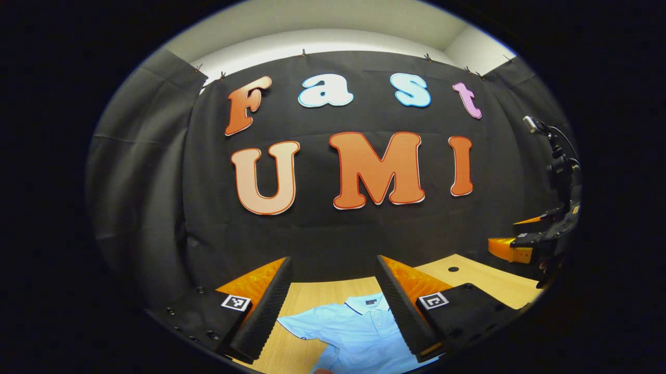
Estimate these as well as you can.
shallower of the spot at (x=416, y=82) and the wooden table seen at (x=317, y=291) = wooden table seen at (x=317, y=291)
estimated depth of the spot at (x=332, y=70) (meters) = 0.64
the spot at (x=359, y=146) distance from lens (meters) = 0.63
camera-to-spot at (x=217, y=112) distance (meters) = 0.65
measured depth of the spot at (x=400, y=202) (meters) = 0.63
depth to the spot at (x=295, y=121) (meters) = 0.64
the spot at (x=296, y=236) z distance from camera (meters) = 0.64
